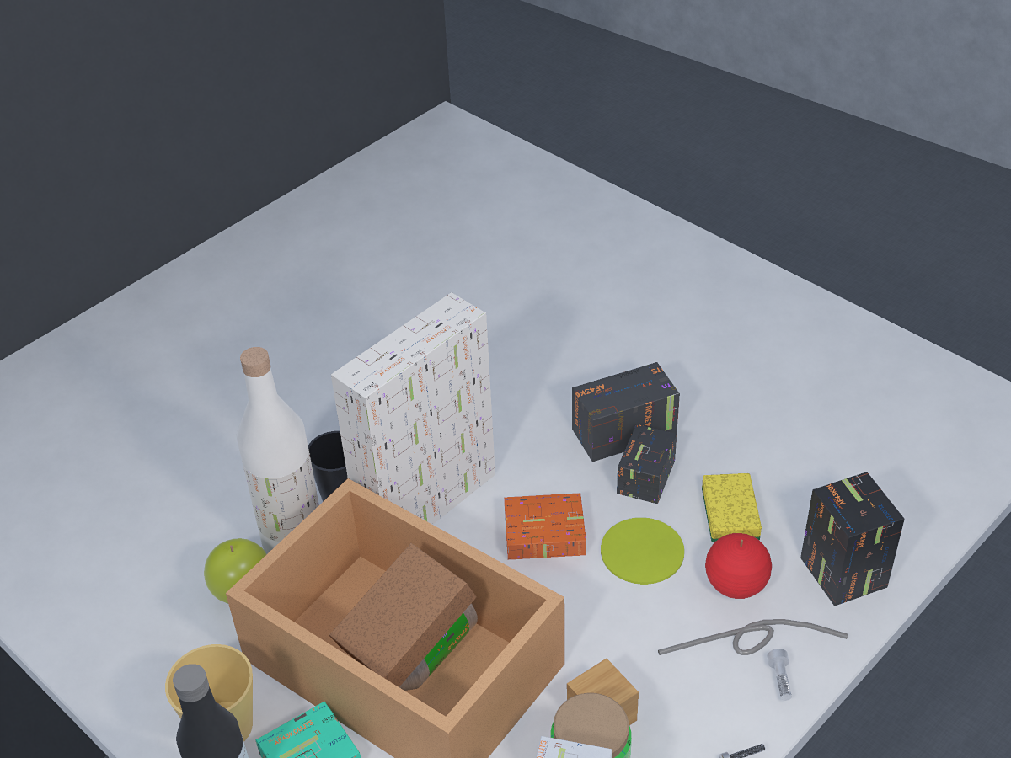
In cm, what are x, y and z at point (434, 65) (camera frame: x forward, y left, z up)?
(232.5, 11.9, 52.6)

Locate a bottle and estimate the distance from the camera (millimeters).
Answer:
(274, 454), 1528 millimeters

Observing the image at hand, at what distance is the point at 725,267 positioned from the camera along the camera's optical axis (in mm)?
2035

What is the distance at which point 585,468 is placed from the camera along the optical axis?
175.2cm

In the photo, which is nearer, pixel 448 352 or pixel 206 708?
pixel 206 708

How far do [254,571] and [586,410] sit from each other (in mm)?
465

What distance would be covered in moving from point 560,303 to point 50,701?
1.132m

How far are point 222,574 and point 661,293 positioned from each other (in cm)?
77.4

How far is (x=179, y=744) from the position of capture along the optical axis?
131.4cm

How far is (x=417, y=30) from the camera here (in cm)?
225.6

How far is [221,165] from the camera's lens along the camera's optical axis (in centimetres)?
207.5

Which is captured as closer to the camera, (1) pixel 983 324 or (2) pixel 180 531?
(2) pixel 180 531

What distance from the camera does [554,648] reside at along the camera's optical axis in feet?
4.899

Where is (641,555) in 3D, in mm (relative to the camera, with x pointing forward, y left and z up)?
(1642, -161, -209)

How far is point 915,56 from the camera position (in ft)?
12.298

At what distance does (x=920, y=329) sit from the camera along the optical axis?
3303mm

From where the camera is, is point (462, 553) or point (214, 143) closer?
point (462, 553)

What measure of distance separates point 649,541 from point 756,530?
127 mm
